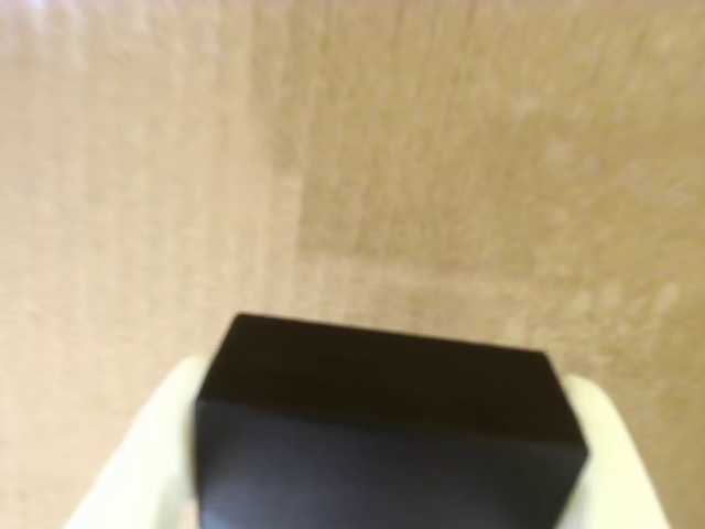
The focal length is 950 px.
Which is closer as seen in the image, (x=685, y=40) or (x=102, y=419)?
(x=685, y=40)

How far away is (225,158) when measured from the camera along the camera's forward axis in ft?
0.436

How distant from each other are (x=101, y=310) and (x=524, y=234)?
0.065 m

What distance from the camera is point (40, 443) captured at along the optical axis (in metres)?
0.161

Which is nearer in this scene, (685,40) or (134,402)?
(685,40)

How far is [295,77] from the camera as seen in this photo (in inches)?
4.95

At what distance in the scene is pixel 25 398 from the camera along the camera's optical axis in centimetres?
15.6

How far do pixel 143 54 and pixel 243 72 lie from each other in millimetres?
13

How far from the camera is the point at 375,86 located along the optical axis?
126mm

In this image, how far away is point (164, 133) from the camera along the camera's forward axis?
13.0 centimetres

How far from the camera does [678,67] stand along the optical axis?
0.400 ft

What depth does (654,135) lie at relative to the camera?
12.9 centimetres

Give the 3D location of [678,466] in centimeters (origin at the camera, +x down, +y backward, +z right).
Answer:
(3.8, -16.9, 5.7)

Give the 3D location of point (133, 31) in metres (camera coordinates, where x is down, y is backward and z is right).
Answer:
(-0.029, -0.122, -0.028)

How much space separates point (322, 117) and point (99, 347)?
54 millimetres

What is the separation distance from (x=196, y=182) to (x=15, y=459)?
0.206 feet

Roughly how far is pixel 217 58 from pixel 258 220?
0.026m

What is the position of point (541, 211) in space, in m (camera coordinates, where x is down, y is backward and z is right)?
(-0.006, -0.139, 0.027)

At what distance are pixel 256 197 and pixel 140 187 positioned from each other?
0.054ft

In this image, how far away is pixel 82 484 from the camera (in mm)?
166

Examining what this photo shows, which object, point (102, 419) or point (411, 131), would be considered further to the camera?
point (102, 419)
